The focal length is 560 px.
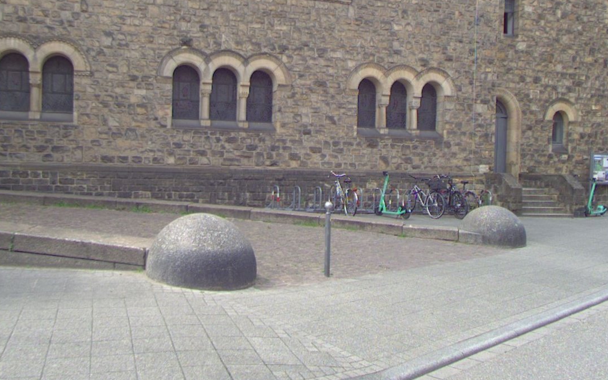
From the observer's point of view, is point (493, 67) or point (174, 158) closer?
point (174, 158)

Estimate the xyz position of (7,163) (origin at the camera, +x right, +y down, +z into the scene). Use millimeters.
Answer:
(-7068, -605, 12755)

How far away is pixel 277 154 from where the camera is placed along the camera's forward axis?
49.9 feet

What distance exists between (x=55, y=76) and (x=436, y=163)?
10921mm

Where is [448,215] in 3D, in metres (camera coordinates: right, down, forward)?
(3.91, 0.66, 15.61)

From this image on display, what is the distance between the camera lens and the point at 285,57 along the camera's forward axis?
49.9 feet

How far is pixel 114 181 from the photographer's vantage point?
13630 millimetres

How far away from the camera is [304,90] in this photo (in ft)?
50.6

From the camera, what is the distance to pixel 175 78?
14530 mm

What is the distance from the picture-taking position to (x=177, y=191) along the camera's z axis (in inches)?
560

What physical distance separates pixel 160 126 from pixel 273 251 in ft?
23.1

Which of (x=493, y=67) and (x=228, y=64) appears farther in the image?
(x=493, y=67)

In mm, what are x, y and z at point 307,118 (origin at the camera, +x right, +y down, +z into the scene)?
(85, -1919, 15526)

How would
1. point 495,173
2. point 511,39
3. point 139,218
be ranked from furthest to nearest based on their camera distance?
point 511,39 > point 495,173 > point 139,218

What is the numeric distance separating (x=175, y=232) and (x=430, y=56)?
1258 centimetres

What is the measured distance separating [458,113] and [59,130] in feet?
37.3

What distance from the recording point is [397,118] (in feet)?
55.6

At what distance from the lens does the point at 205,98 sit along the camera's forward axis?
14.6 metres

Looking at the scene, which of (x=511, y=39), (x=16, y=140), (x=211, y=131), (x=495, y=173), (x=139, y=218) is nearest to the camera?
(x=139, y=218)

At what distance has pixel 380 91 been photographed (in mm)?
16492

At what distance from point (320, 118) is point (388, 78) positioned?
238 centimetres

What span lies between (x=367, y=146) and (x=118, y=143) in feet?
22.7

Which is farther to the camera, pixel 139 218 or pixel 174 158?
pixel 174 158
